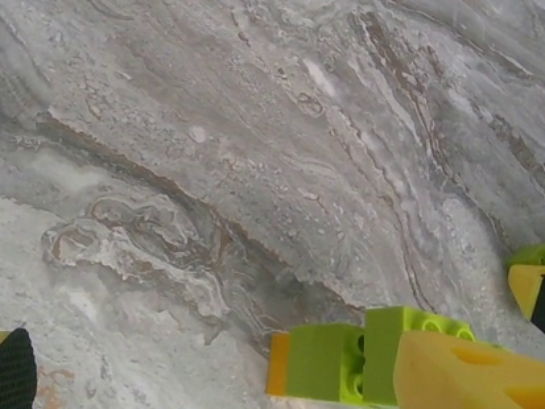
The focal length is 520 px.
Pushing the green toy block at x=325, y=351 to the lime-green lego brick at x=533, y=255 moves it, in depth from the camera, farther
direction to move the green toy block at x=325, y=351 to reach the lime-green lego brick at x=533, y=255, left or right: right
